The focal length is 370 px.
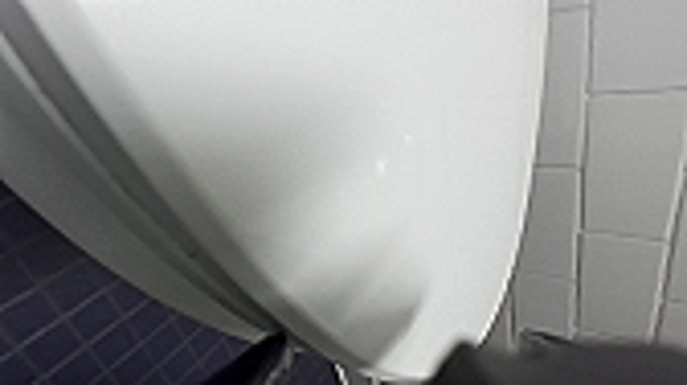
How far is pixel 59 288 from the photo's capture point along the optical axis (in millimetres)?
456

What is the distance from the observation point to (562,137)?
0.366m

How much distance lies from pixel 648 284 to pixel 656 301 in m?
0.020

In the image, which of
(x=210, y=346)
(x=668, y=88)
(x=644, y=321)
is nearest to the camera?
(x=668, y=88)

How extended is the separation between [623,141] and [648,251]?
0.379ft

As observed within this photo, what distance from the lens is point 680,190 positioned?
0.325 meters

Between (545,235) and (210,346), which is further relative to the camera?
(210,346)

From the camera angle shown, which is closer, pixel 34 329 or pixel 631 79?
pixel 631 79

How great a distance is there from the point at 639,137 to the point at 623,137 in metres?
0.012

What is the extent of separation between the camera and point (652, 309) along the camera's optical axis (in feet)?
1.246

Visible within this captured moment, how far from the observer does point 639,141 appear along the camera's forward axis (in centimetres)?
32.9

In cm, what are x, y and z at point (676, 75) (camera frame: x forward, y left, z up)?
(29.9, -27.8, 10.4)

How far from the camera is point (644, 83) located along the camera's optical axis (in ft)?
1.028

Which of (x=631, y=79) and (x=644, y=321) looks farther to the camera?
(x=644, y=321)

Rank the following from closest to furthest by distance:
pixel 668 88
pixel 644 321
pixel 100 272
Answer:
pixel 668 88
pixel 644 321
pixel 100 272

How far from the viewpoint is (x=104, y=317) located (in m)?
0.496

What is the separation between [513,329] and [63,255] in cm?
60.2

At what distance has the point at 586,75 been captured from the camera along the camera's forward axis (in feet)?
1.100

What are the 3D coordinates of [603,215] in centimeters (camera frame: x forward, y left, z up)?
(37.0, -26.9, -1.2)

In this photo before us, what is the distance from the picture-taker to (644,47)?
304mm

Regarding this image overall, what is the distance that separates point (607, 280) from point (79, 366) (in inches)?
25.49

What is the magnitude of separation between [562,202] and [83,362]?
61.8cm

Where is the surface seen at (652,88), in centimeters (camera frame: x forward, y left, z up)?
(31.1, -26.9, 9.8)
